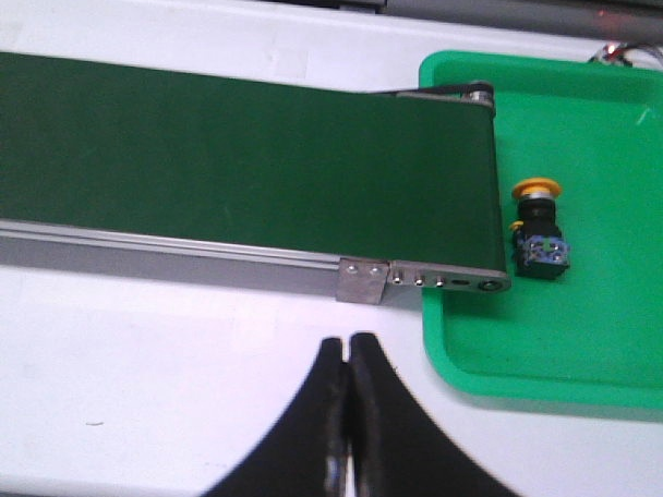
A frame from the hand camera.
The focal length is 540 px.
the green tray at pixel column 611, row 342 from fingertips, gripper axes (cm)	right 19.2, down 14.7, forward 24.9
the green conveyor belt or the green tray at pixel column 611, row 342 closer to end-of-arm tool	green conveyor belt
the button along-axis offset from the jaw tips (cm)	28.9
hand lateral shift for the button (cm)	right 14.1
